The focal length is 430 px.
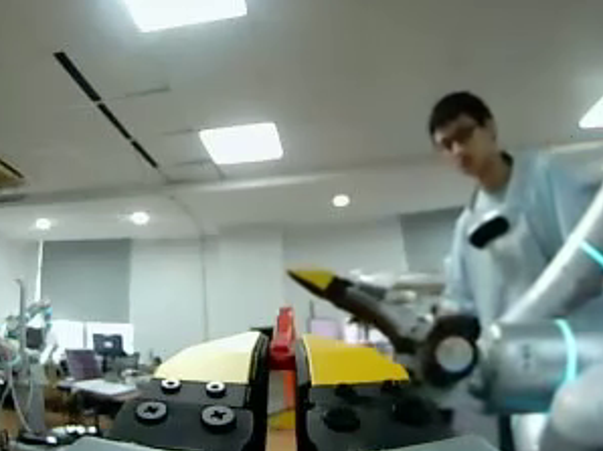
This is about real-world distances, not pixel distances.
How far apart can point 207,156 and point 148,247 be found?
2.172m

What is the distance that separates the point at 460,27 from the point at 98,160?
311.3cm

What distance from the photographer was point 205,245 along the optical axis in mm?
5235

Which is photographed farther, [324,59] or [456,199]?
[456,199]

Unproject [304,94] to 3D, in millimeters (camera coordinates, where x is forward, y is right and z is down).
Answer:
(2819, 23, -890)

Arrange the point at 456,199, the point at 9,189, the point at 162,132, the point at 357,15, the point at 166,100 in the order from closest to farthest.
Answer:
the point at 357,15 < the point at 166,100 < the point at 162,132 < the point at 9,189 < the point at 456,199

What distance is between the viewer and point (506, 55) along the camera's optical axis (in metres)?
2.528

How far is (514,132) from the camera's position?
373.1 centimetres

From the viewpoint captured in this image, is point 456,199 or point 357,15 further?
point 456,199

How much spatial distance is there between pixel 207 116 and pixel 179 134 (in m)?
0.361

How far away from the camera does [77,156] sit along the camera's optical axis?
3.351 meters

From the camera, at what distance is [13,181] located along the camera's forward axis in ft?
12.038

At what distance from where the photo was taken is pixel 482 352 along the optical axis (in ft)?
1.191

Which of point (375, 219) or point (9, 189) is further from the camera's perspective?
point (375, 219)

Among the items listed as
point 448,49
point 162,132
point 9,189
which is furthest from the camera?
point 9,189

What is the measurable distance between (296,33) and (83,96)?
1.496 meters

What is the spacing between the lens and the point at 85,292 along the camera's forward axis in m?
5.212

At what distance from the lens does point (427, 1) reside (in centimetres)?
200.4

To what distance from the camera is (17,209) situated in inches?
163.48

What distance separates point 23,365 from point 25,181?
2.169 meters

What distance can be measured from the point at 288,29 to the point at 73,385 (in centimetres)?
237.7

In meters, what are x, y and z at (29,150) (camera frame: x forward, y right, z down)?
(3.140, -2.357, -0.560)

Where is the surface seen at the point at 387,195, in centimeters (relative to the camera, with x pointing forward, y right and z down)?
(469.3, 95.3, -32.2)
